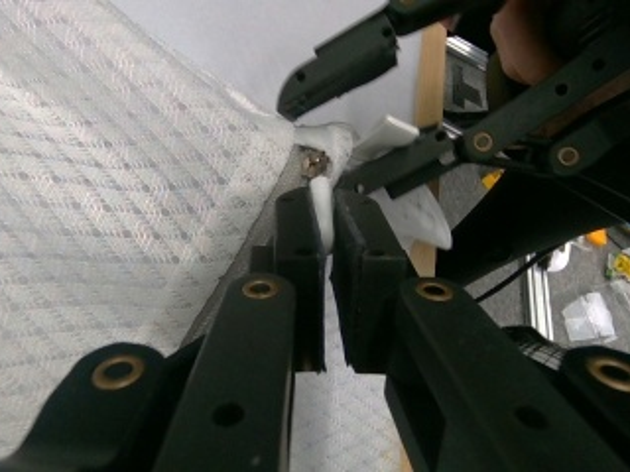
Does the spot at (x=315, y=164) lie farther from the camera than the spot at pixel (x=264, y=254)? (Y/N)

Y

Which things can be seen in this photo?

The photo shows black gripper arms with brass-coloured fittings, a patterned white fabric item, a pale surface with a wooden edge, part of a person's hand, and a cluttered floor.

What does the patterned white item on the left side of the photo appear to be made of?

Textured fabric

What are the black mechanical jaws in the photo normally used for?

Gripping and handling objects

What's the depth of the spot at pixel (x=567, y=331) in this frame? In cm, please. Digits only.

129.4

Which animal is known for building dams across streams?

The beaver

